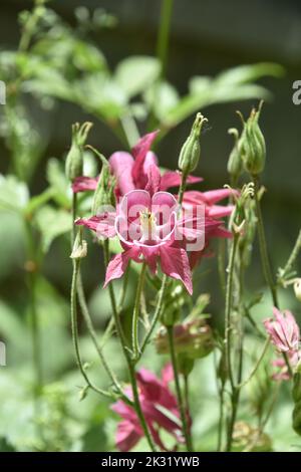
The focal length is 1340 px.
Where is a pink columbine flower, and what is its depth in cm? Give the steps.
Location: (151, 234)
Endpoints: (77, 220), (203, 243)
Size in pixels = √((203 - 77)² + (243 - 220)²) = 128 px
Real size ≈ 4.7 cm
Distance = focal length × real size / size in pixels = 1340 × 4.7 / 128 = 49.2 cm
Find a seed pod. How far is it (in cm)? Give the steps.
Location: (192, 148)
Endpoints: (184, 174), (200, 113)
Size in pixels = √((200 - 184)² + (174 - 113)²) = 63 px
Real size ≈ 2.3 cm
Distance = focal length × real size / size in pixels = 1340 × 2.3 / 63 = 48.9 cm
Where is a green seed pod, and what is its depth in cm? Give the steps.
Location: (253, 145)
Endpoints: (253, 108), (254, 175)
Size in pixels = √((254 - 253)² + (175 - 108)²) = 67 px
Real size ≈ 2.5 cm
Distance = focal length × real size / size in pixels = 1340 × 2.5 / 67 = 50.0 cm
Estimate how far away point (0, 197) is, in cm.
69.3
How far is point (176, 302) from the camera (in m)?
0.520
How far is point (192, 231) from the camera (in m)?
0.488
